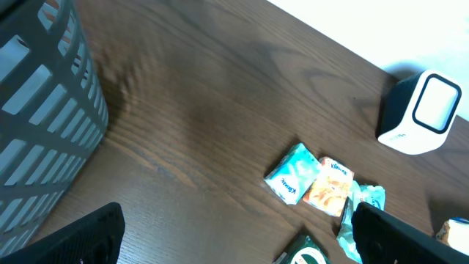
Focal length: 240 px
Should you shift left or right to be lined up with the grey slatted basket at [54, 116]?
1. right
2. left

2.

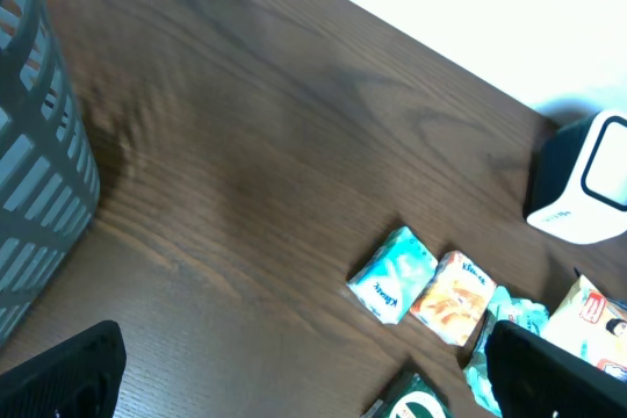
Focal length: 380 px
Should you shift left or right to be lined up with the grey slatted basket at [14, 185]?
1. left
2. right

1.

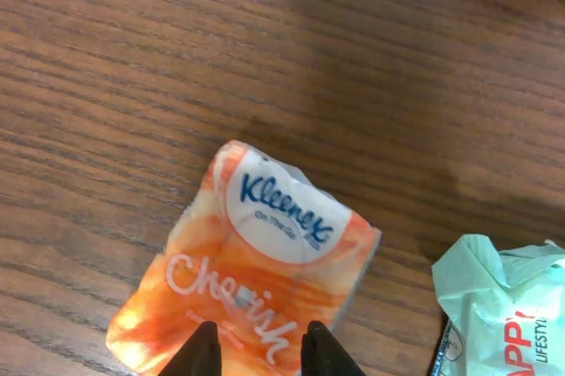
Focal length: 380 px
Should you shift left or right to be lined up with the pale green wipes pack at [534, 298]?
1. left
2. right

2.

